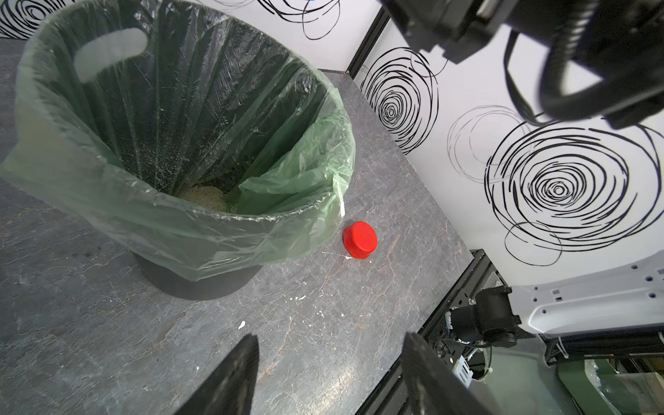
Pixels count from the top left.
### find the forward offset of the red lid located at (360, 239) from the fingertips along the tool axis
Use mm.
328

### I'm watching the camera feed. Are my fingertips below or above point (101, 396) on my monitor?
above

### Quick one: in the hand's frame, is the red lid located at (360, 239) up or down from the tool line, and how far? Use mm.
down 173

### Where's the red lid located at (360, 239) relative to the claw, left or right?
right

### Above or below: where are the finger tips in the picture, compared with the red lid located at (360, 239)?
below

